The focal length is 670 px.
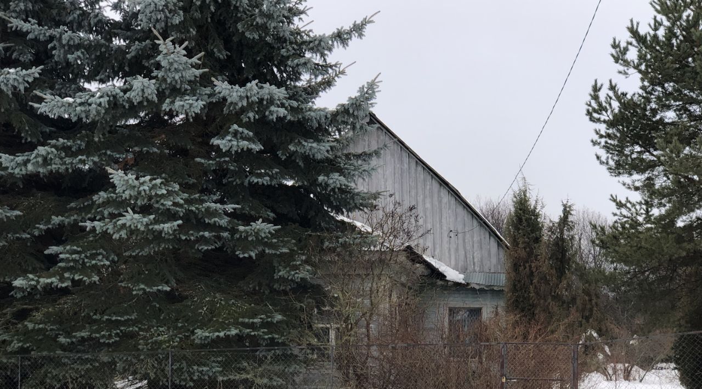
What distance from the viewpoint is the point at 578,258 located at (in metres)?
14.4

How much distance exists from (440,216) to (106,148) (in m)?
9.48

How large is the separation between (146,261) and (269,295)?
6.23ft

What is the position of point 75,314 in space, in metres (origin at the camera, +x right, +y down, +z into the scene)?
(-4.04, 1.76, 9.84)

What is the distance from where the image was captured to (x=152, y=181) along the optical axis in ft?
30.6

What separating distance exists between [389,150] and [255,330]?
8.73 meters

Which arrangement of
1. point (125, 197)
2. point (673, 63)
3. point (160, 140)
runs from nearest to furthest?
point (125, 197)
point (160, 140)
point (673, 63)

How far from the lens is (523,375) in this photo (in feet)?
32.5

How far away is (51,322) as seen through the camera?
9609mm

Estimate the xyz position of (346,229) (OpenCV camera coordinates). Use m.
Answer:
(-0.08, 0.59, 11.36)

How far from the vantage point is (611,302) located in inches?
1030

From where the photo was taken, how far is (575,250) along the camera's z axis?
13211 millimetres

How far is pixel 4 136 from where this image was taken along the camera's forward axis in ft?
38.1

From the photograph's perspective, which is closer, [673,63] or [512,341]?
[512,341]

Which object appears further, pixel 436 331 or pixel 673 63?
pixel 673 63

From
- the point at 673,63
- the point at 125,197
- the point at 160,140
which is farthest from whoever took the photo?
the point at 673,63

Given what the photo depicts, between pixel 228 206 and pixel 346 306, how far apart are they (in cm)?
233

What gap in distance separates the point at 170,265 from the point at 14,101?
3.52 metres

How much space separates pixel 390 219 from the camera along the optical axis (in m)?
11.8

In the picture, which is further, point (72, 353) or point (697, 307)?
point (697, 307)

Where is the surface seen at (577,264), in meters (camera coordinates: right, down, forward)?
(4.29, 1.33, 12.68)

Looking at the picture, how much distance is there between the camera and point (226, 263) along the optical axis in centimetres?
1130

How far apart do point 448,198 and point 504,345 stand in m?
9.17
